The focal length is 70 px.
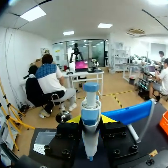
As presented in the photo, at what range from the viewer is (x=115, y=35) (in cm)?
363.0

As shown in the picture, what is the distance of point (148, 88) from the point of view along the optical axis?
67.08 inches

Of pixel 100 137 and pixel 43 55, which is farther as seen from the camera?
pixel 43 55

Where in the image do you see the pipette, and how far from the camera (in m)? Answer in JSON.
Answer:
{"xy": [90, 115], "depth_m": 0.081}

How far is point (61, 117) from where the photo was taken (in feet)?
4.599

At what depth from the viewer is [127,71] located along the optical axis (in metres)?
4.186

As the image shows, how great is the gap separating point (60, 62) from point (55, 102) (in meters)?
4.900

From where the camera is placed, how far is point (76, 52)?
2.727 metres

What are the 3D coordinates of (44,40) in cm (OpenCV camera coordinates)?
(-241.5, -264.1, 343.5)

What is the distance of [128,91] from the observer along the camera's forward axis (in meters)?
2.106

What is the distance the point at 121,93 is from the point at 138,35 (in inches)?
158.81

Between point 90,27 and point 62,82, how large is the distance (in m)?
3.580

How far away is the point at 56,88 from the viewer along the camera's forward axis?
102.4cm

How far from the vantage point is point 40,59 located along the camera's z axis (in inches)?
110.51

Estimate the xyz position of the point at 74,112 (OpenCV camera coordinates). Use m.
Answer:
(-0.217, 0.640, 1.585)

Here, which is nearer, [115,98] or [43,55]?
[115,98]

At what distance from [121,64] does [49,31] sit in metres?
4.529
